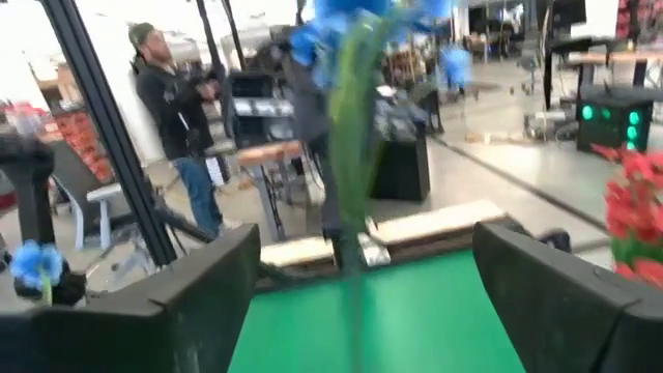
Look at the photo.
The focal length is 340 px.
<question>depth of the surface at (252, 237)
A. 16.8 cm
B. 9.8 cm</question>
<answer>B. 9.8 cm</answer>
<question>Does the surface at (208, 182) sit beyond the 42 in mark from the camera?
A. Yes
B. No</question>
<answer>A. Yes</answer>
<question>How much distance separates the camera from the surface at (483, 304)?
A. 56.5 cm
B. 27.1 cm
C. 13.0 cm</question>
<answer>A. 56.5 cm</answer>
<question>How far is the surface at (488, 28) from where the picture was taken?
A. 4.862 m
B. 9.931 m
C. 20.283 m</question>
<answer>A. 4.862 m</answer>
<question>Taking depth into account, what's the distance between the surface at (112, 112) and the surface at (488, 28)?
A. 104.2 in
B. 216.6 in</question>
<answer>B. 216.6 in</answer>
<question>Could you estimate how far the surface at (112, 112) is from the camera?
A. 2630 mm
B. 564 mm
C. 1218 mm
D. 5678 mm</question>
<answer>B. 564 mm</answer>
